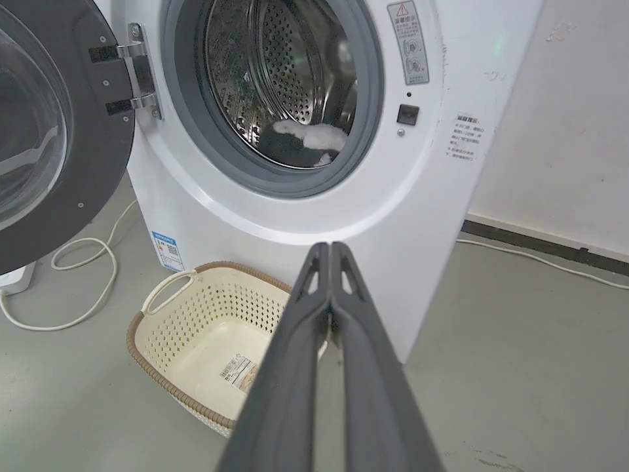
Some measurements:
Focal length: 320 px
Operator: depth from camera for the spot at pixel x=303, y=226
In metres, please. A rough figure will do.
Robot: About 0.54 metres.
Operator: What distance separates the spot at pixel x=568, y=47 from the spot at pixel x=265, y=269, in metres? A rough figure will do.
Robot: About 0.80 metres.
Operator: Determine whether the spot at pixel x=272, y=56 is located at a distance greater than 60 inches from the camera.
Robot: Nope.
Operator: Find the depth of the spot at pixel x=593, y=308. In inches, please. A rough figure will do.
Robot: About 30 inches.
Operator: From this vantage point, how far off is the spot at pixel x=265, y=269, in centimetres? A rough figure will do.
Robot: About 62 centimetres.
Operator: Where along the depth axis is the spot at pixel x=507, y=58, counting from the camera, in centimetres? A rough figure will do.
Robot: About 29 centimetres.
